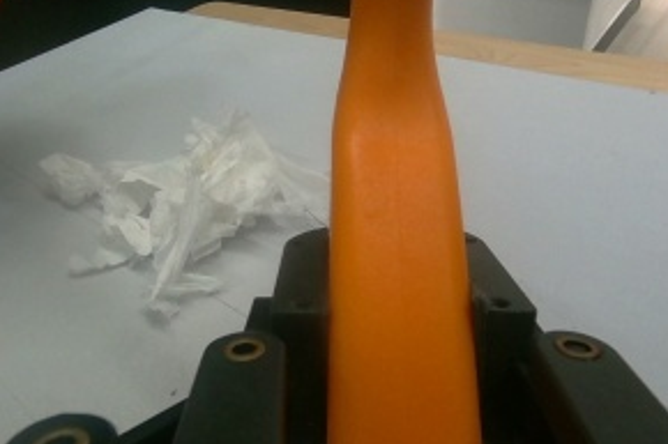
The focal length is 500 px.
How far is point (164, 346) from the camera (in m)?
0.235
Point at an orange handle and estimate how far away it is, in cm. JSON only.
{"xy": [401, 435], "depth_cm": 7.0}
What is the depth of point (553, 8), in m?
1.566
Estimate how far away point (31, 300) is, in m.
0.269
